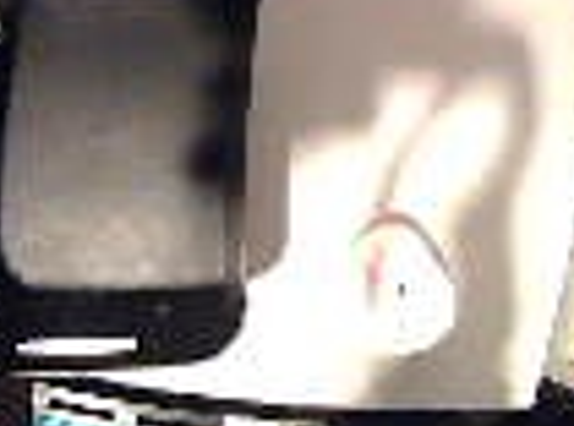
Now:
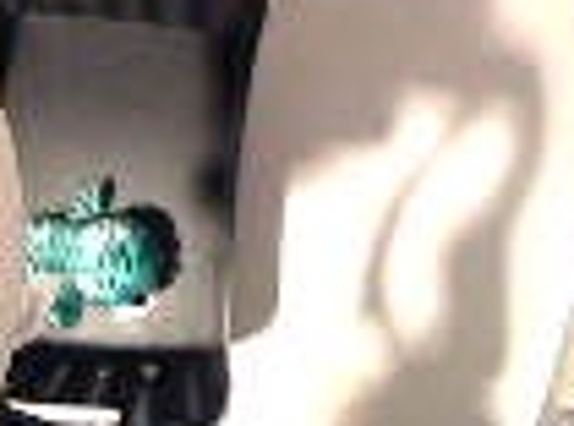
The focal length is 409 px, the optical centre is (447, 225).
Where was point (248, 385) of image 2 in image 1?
[258, 319]
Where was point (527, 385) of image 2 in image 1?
[530, 331]
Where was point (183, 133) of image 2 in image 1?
[189, 87]
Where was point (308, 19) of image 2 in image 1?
out of view
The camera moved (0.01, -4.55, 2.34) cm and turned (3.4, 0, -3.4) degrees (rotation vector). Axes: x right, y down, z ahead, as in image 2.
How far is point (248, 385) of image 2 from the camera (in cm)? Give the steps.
Same point in image 1: (258, 319)
Lens distortion: too large to triangulate
Estimated depth ≈ 38.0 cm
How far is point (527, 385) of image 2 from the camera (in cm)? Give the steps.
Same point in image 1: (530, 331)
Lens distortion: too large to triangulate
Estimated depth ≈ 57.8 cm
